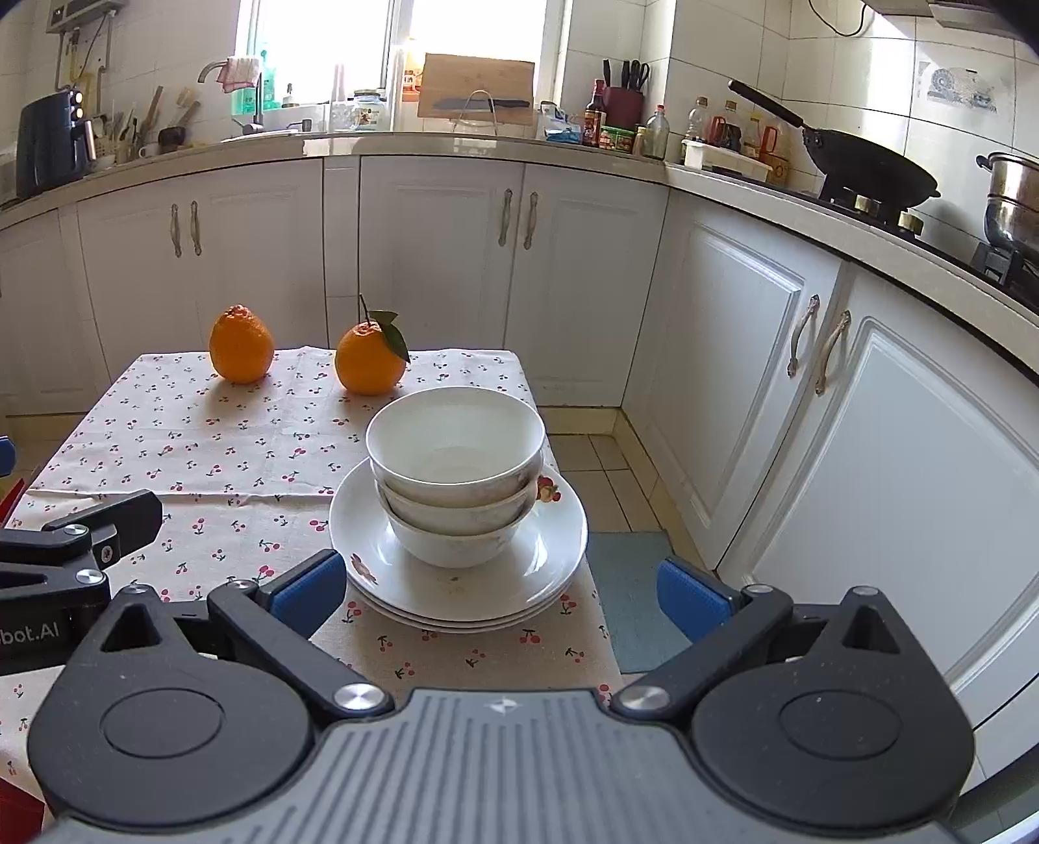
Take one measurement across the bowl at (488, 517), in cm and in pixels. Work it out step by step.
Actual size ~ 8.2 cm
Edge pixels: (389, 510), (523, 508)
Apparent size = sqrt((523 - 389)**2 + (510 - 508)**2) = 134 px
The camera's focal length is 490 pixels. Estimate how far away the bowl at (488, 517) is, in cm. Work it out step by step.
Distance = focal length * actual size / apparent size = 490 * 8.2 / 134 = 30.0 cm
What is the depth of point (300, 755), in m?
0.04
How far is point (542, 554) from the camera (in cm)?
34.5
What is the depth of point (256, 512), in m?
0.37
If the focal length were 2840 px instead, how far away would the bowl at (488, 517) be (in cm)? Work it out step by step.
Distance = focal length * actual size / apparent size = 2840 * 8.2 / 134 = 173.8 cm
